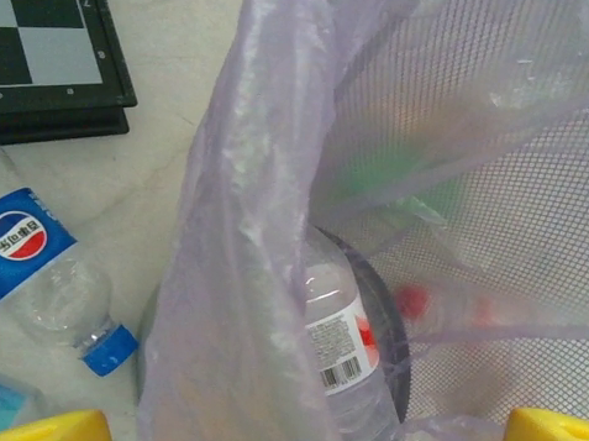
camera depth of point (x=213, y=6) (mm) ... 439
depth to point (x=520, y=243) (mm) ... 284
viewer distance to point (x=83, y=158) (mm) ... 344
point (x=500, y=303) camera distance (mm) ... 301
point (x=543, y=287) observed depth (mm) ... 275
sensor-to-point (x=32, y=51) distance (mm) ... 311
